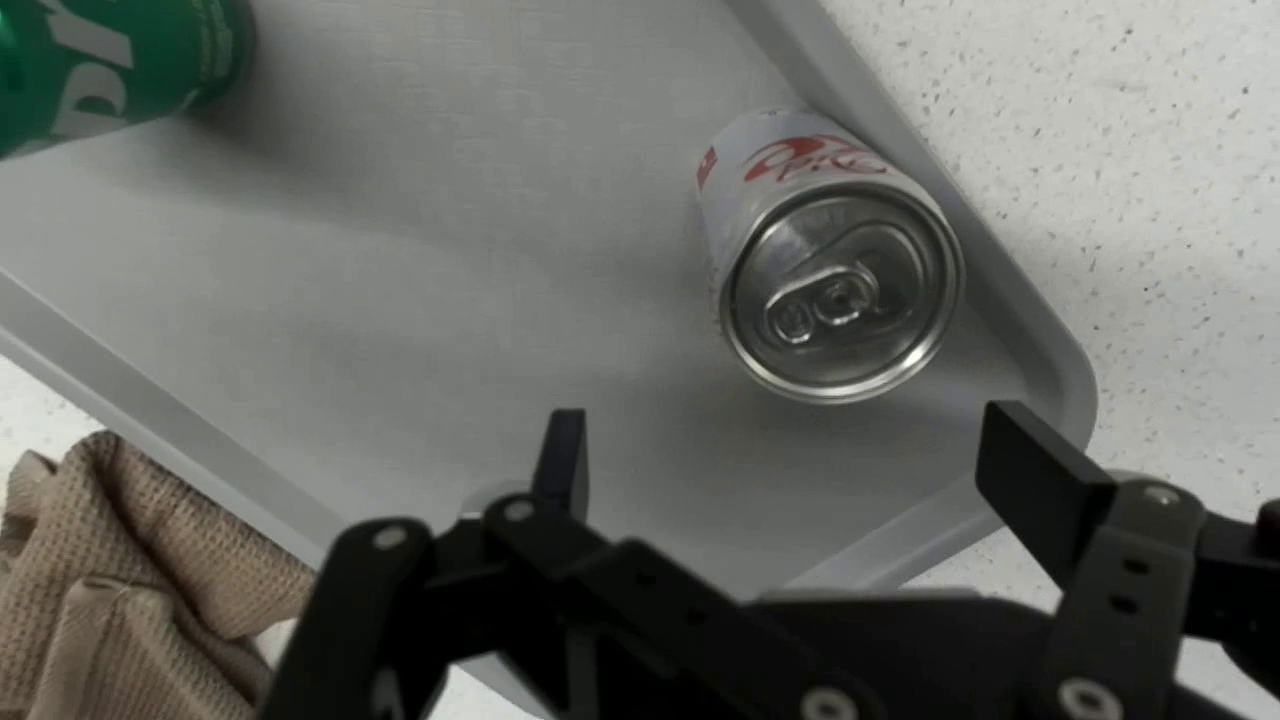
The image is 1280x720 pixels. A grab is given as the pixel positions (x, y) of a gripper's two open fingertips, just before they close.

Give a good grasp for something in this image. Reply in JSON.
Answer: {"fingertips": [[687, 327], [960, 177]]}

